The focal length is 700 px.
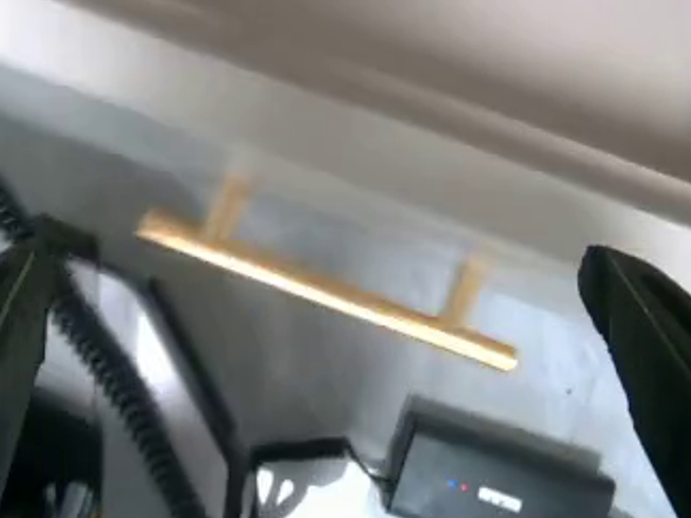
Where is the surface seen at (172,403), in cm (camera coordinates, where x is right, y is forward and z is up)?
(-11.9, 46.3, -9.8)

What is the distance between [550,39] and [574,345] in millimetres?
453

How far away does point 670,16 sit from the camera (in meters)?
0.359

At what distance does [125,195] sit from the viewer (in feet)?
2.327

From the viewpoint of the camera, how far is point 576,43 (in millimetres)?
353

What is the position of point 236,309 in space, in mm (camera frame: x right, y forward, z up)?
(-117, 725, -53)

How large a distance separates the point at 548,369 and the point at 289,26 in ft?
1.704

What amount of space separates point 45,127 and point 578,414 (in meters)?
0.629

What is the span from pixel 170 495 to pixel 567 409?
45.4 cm

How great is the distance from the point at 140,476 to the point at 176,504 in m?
0.031

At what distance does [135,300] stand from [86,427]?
0.095 m

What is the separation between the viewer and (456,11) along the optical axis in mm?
348

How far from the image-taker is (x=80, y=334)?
1.432ft

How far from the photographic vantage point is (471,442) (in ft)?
2.359

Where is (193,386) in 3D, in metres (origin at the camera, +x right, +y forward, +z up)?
(-0.106, 0.471, -0.088)

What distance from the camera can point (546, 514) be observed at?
718 millimetres

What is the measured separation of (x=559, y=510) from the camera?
2.358 ft

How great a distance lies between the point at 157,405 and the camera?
457 mm
